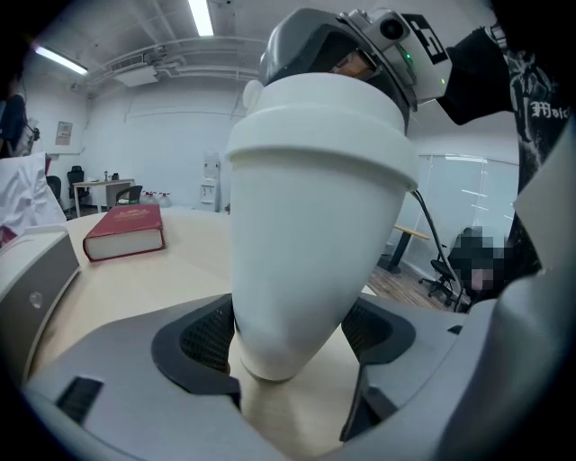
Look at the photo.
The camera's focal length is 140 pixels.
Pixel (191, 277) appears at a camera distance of 0.19 m.
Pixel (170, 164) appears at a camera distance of 2.02 m.
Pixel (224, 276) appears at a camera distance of 0.21 m.
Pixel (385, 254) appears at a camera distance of 2.72 m.
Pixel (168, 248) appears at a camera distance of 0.24 m.
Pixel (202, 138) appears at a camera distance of 2.05 m.
